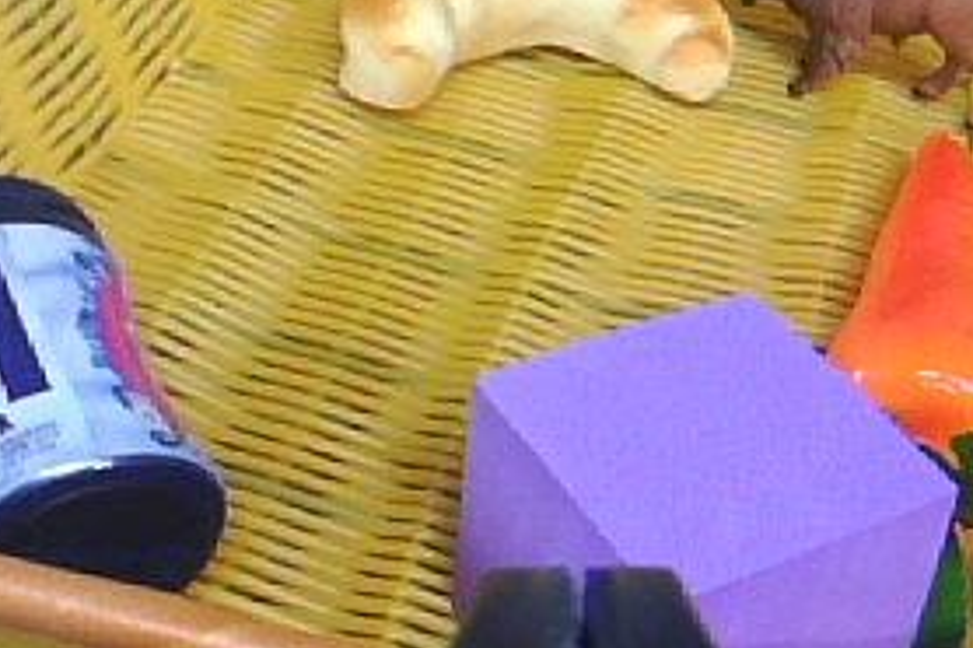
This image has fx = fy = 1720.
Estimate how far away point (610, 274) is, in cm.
41.9
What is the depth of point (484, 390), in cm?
29.6
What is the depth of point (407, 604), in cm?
33.1
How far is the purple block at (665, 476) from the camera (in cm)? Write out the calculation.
Physical span: about 8.4 cm
Edges: (478, 393), (925, 593)
Apparent span = sqrt((925 - 478)^2 + (593 - 393)^2) = 490 px
Depth = focal length * physical span / apparent span = 1720 * 8.4 / 490 = 29.5 cm
